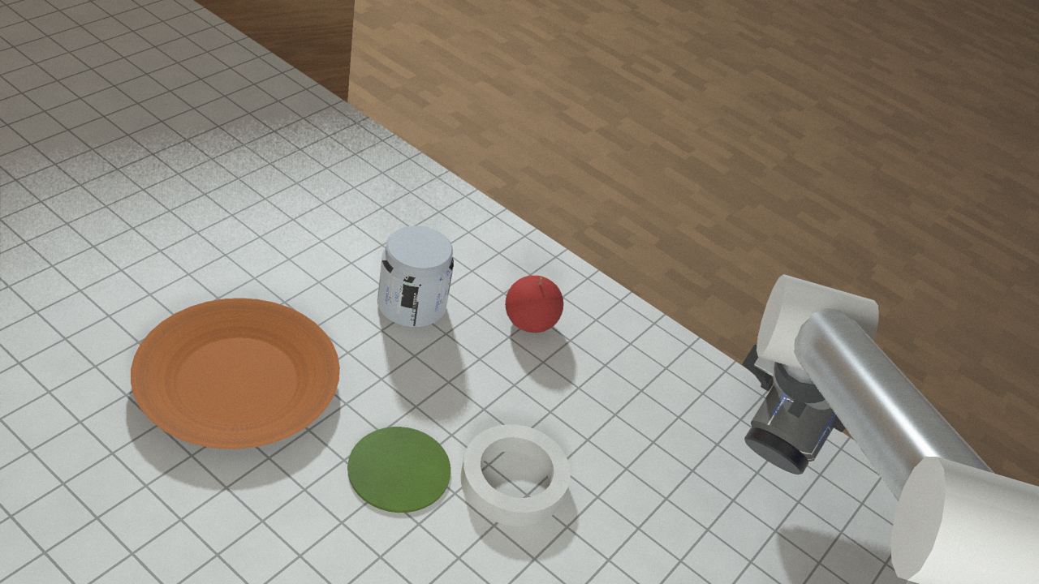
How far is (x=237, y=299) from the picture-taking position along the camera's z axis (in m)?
1.159

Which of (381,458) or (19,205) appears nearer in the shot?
(381,458)

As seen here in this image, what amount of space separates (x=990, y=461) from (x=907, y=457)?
5.835 feet

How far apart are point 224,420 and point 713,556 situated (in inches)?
20.27

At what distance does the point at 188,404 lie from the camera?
106.5 cm

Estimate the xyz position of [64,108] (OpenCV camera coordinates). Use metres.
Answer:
(-0.610, -0.247, 1.389)

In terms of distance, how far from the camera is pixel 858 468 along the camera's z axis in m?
1.165

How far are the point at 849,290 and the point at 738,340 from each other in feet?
1.280

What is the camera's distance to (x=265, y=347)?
1.138 m

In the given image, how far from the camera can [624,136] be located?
9.419ft

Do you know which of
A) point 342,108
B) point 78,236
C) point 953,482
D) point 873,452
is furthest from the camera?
point 342,108

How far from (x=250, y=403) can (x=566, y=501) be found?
34.4cm

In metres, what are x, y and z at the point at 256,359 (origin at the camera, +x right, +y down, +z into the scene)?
(-0.285, 0.074, 1.123)

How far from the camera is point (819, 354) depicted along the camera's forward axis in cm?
77.6

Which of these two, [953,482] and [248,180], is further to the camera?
[248,180]

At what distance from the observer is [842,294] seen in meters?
0.842

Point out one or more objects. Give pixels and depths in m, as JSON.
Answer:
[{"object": "plate", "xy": [234, 373], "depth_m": 1.104}, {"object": "coaster", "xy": [398, 470], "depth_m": 1.050}]

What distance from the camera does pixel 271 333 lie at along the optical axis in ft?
3.769
